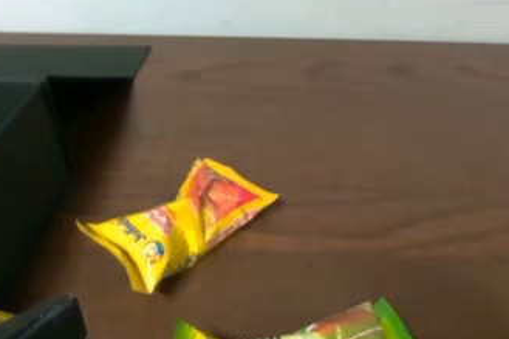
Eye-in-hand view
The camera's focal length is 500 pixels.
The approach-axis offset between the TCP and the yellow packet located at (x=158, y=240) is 167 mm.
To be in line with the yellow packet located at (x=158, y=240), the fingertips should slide 94 mm left.
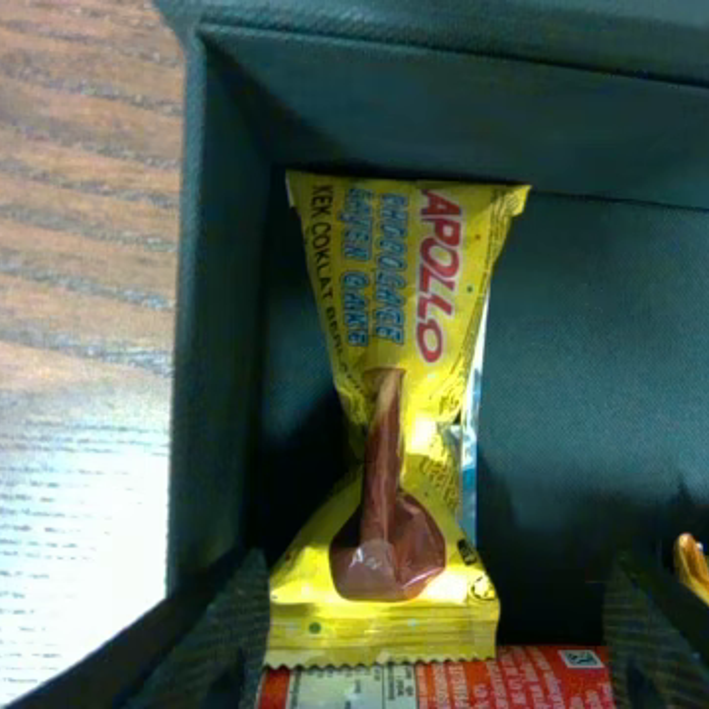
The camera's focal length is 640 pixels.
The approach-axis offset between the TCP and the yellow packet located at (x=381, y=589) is 21 mm.
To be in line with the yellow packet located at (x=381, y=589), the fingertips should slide 9 mm left.
